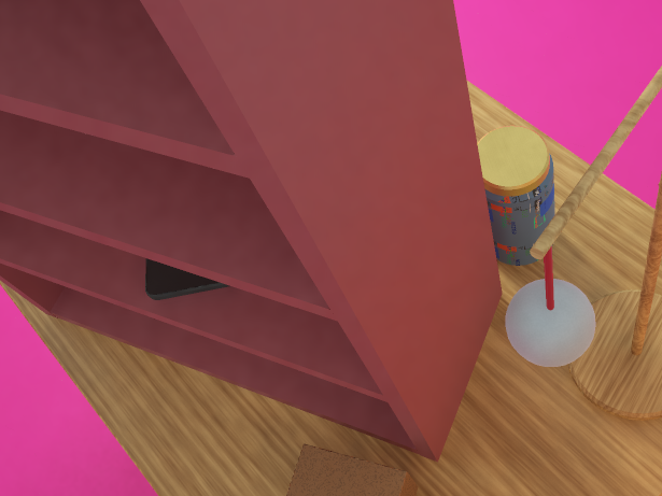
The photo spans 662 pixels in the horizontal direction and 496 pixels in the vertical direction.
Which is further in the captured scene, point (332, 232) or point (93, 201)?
point (93, 201)

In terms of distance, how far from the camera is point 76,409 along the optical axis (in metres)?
1.59

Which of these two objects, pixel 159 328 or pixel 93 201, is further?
pixel 159 328

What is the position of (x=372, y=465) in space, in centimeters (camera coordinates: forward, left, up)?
(71.1, -3.6, -18.4)

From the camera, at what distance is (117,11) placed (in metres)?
0.41

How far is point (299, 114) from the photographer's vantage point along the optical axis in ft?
1.14

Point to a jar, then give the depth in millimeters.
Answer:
(517, 189), 705 millimeters

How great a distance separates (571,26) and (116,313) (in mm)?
1220

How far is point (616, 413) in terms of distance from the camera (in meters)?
0.73

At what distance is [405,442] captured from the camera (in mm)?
758

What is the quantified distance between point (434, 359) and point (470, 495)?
164 millimetres

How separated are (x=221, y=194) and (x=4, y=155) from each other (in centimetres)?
17.3

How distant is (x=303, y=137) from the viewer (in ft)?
1.17

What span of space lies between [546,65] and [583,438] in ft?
3.69

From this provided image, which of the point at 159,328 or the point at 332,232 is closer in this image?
the point at 332,232

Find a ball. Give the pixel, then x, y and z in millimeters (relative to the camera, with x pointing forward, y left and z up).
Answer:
[550, 327], at (356, -94, -34)

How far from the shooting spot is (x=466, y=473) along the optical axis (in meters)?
0.75

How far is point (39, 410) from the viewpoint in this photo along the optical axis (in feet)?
5.29

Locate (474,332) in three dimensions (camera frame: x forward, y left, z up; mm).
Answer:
(753, -129, -77)
